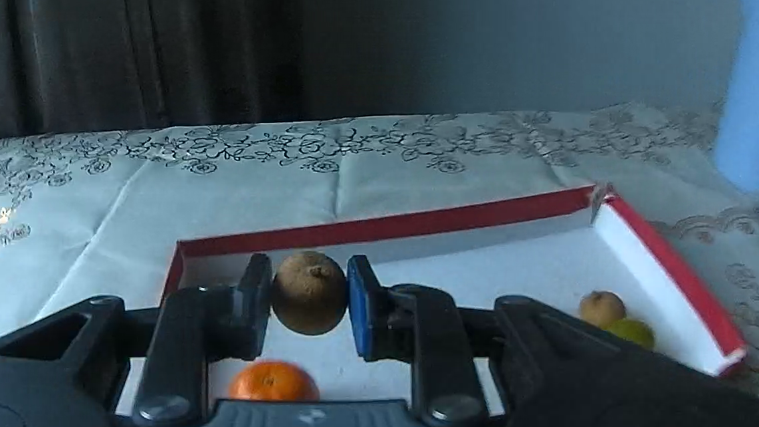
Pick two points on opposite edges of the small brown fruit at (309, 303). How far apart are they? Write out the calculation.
Real size ≈ 2.2 cm
Edges: (309, 251), (309, 334)
Apparent size = 334 − 251 = 83 px
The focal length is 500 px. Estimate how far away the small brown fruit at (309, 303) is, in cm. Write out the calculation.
Distance from the camera = focal length × real size ÷ apparent size = 500 × 2.2 ÷ 83 = 13.3 cm
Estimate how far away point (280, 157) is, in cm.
49.5
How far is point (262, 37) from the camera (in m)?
1.215
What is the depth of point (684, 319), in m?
0.226
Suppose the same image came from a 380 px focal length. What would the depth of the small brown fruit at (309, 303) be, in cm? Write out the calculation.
Distance from the camera = focal length × real size ÷ apparent size = 380 × 2.2 ÷ 83 = 10.1 cm
